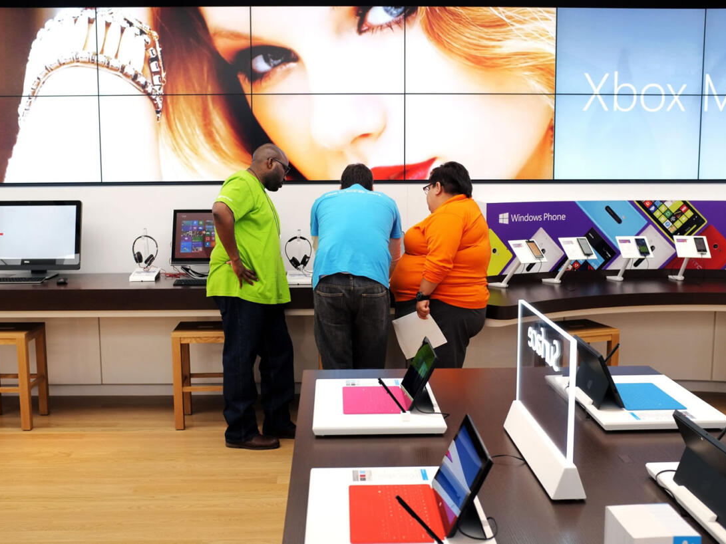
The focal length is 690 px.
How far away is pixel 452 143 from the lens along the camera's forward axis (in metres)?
4.54

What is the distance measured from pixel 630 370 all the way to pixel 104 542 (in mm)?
2100

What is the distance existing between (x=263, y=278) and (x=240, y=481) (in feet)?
3.23

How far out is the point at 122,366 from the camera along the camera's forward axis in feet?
14.7

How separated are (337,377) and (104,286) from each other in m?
2.14

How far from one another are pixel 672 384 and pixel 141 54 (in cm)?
365

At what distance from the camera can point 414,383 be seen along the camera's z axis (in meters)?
2.04

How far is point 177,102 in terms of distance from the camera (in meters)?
4.38

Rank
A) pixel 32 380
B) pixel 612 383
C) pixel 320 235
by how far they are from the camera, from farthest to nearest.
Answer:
pixel 32 380
pixel 320 235
pixel 612 383

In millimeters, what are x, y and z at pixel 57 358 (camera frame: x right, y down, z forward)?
(-1970, 556, 4456)

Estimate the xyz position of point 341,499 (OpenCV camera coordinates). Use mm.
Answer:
(-46, 489, 1488)

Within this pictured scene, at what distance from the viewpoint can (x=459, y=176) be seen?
10.5 ft

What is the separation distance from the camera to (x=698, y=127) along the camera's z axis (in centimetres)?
463

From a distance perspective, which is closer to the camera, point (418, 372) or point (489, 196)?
point (418, 372)

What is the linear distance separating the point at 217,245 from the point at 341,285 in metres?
0.66

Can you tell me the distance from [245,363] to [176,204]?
1365mm

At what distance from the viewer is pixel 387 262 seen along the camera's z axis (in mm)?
3477

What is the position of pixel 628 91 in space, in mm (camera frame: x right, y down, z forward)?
(1753, -1193, 4578)

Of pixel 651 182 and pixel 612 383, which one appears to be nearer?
pixel 612 383

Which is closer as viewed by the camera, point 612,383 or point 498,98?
point 612,383

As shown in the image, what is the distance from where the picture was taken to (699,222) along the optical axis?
15.0ft

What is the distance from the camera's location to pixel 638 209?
4551mm

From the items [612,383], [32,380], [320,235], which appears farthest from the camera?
[32,380]
